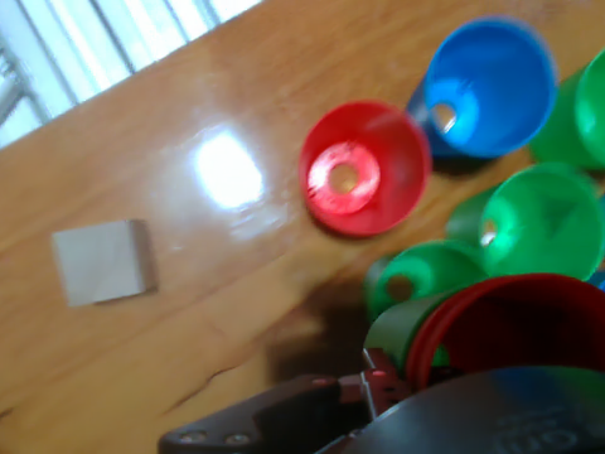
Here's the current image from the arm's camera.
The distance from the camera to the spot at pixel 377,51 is 42.4 cm.
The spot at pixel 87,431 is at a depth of 41.1 cm.
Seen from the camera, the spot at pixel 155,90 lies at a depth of 41.4 cm.
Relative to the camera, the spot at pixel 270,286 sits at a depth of 42.0 cm.
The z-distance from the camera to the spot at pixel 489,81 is 39.8 cm.
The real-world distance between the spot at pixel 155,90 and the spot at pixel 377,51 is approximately 16.6 cm.
